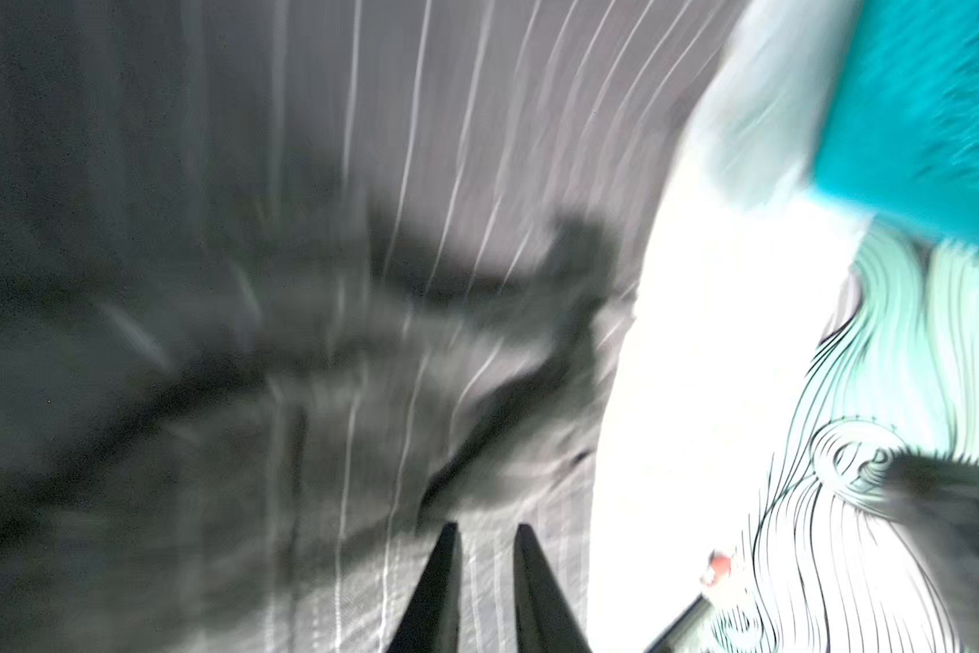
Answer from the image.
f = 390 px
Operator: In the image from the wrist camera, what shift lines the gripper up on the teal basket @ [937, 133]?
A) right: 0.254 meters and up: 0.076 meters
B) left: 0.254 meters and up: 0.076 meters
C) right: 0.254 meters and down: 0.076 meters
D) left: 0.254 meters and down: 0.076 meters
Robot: A)
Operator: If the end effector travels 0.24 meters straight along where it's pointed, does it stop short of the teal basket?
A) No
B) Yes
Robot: A)
